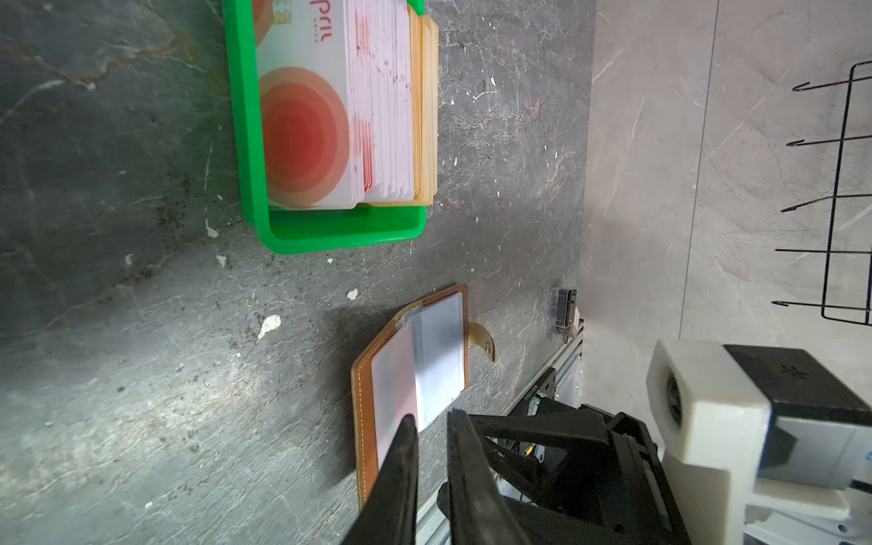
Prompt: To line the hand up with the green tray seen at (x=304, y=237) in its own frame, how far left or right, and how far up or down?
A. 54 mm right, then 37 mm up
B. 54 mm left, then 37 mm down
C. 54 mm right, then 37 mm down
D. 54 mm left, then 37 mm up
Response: D

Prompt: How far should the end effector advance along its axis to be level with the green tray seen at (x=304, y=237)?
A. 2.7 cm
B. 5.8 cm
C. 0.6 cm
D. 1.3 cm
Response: B

